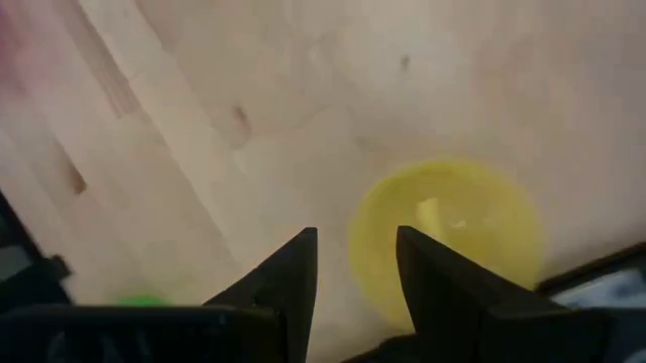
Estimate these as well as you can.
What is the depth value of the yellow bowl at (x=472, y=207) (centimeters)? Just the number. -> 24
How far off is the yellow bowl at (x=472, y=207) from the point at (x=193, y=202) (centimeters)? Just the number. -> 23
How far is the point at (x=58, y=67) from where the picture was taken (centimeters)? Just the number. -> 28
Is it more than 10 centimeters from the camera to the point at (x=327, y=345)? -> yes
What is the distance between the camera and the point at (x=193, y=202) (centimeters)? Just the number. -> 28
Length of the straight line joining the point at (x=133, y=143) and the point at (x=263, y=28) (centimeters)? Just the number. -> 15
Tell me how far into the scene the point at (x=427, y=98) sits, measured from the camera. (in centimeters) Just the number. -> 23
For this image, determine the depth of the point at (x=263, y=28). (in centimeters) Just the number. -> 24
